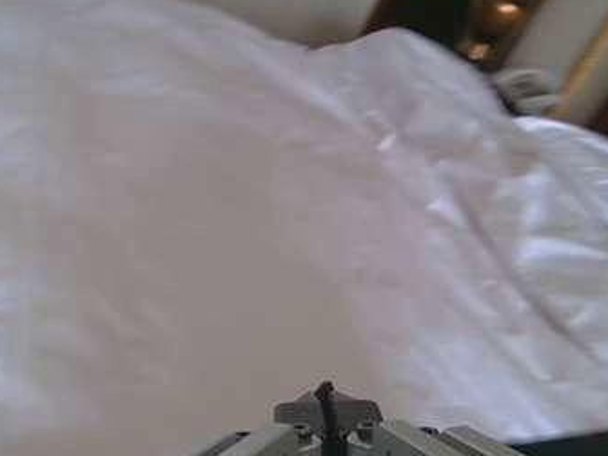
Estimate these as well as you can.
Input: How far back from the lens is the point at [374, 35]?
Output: 1.65 metres
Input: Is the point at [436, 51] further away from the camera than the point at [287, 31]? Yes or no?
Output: No
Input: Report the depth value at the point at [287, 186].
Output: 0.97 metres
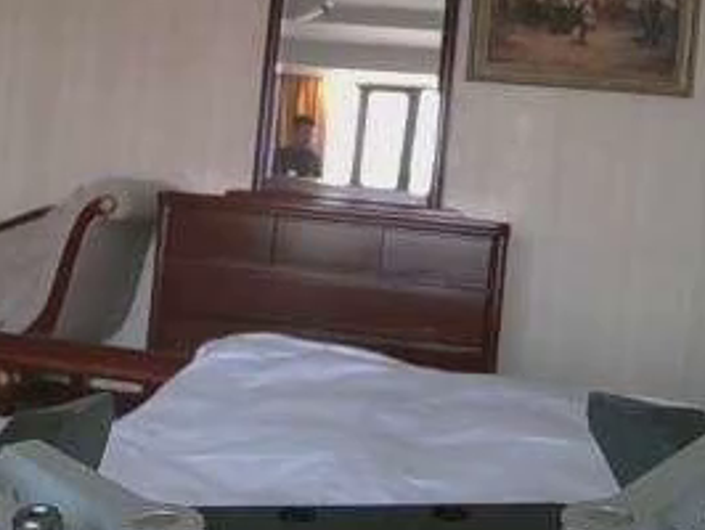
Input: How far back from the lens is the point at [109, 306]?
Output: 3.49 metres
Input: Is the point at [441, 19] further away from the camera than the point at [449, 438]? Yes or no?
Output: Yes
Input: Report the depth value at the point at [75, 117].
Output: 3.78 metres
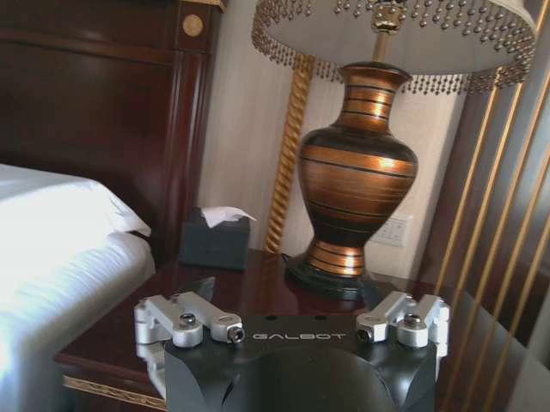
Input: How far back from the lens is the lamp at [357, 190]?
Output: 0.55 metres
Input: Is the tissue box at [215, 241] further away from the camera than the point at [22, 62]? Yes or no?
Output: No
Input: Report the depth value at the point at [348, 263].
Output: 0.66 metres
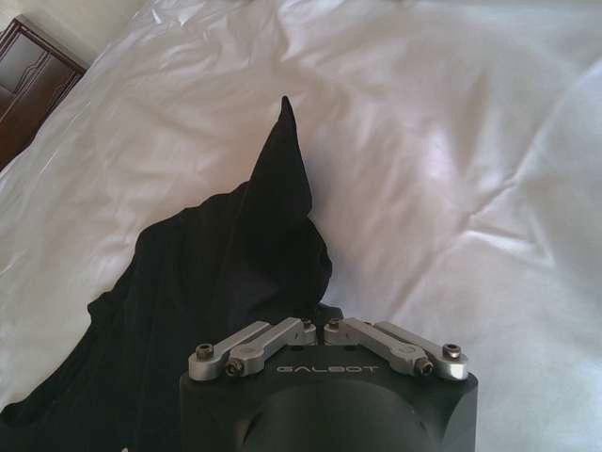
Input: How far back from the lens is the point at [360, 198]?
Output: 0.24 metres
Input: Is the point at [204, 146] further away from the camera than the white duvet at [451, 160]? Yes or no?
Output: Yes
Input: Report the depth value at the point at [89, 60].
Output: 2.71 metres
